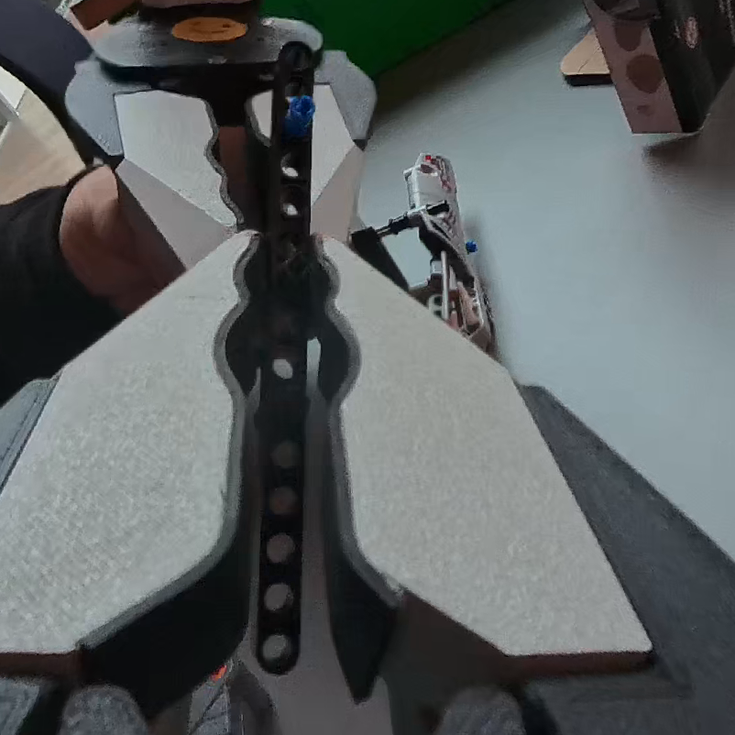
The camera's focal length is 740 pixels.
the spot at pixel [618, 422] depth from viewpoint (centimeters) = 23.9
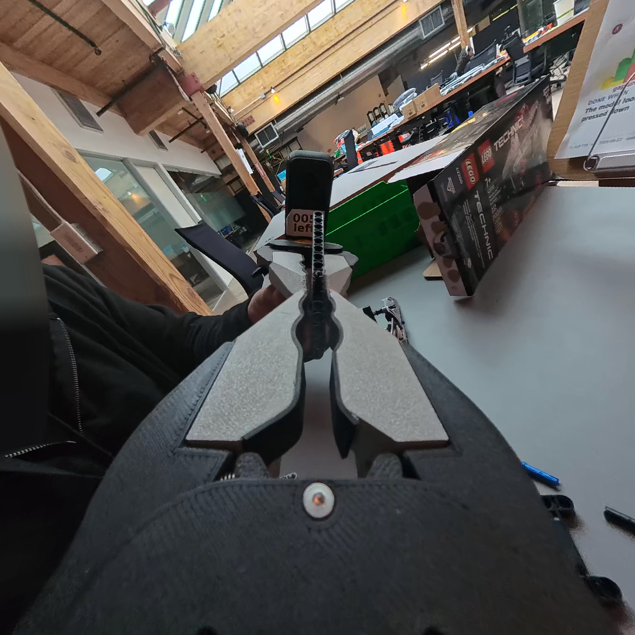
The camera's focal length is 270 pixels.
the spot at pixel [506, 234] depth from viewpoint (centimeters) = 35.7
